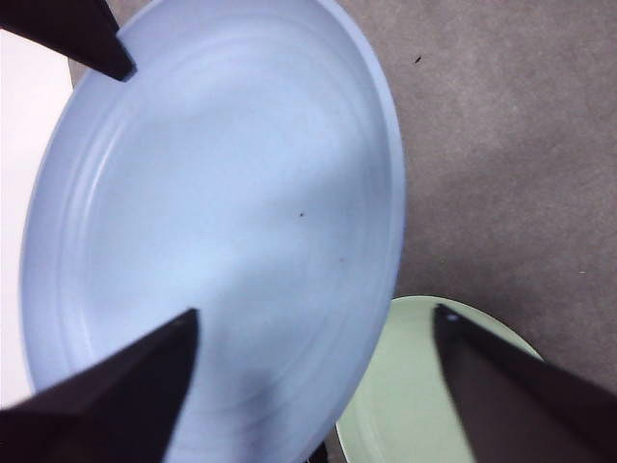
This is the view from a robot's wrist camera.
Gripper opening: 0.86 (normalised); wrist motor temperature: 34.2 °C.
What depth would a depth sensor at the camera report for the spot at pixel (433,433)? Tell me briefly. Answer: About 0.347 meters from the camera.
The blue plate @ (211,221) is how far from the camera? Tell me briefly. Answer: It's roughly 0.169 meters from the lens.
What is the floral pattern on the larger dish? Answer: There is no floral pattern; it is plain.
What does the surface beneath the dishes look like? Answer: A plain, grey-brown surface.
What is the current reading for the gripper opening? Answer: The gripper opening reads 0.86 on a normalised scale.
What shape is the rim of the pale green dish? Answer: The rim of the pale green dish appears to be round.
